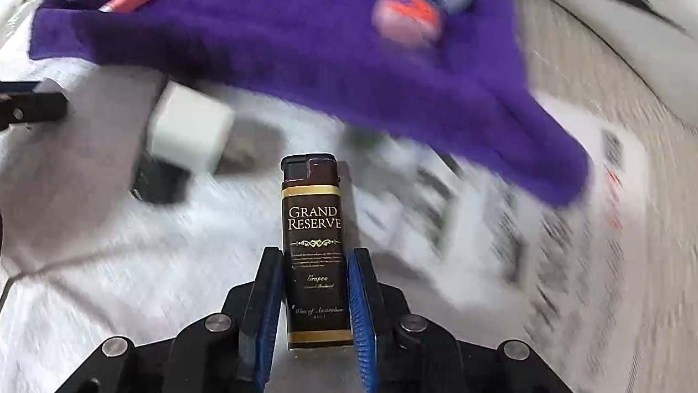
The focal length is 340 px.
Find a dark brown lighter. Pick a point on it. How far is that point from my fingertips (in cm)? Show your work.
Where the fingertips would meet: at (320, 265), depth ~ 12.9 cm
Dark brown lighter: at (313, 238), depth ~ 11.9 cm
Ahead = object depth - fingertip depth = 11.9 - 12.9 = -1.0 cm
Right of the fingertips ~ -0.3 cm
Down from the fingertips ~ -1.3 cm
Total distance = sqrt(ahead**2 + right**2 + down**2) = sqrt((-1.0)**2 + (-0.3)**2 + (-1.3)**2) = 1.7 cm
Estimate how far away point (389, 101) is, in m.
0.14
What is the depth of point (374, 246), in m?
0.13
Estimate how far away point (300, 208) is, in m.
0.13
